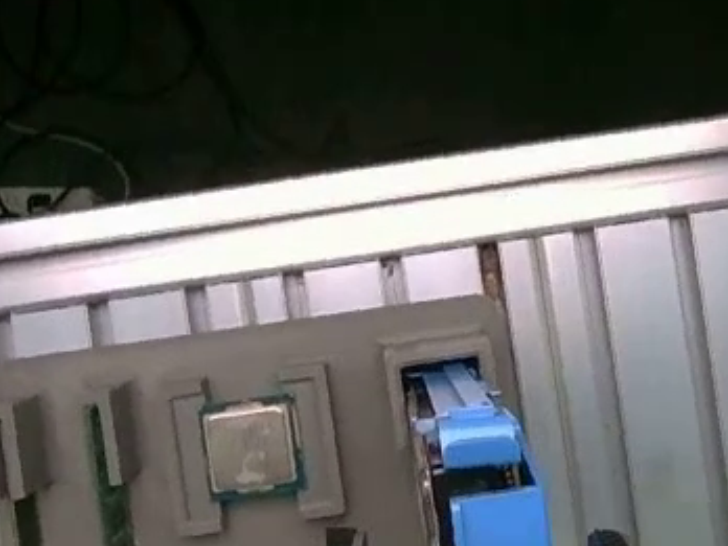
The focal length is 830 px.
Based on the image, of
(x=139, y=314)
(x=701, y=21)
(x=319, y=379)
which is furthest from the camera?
(x=701, y=21)

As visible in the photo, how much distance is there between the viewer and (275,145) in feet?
3.83

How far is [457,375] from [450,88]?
3.066 ft

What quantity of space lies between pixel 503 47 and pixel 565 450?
2.994 ft

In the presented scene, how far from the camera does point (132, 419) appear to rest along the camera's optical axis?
0.33 meters

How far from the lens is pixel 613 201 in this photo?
0.33 meters

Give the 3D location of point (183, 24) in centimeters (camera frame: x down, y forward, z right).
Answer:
(-35.1, 117.2, -25.3)

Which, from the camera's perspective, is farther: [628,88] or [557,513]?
[628,88]

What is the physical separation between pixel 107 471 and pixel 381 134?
35.27 inches

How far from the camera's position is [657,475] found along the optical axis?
13.08 inches

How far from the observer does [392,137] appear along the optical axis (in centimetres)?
115.9

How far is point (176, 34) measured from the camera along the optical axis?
1.17 meters

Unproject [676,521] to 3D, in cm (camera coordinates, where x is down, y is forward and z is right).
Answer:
(10.2, 33.2, 12.8)

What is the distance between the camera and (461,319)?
32.6 centimetres

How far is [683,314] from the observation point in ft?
1.08

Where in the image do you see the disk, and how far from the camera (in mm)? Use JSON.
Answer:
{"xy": [469, 431], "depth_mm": 178}

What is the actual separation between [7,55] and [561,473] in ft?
3.64

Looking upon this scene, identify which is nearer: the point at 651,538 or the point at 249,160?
the point at 651,538
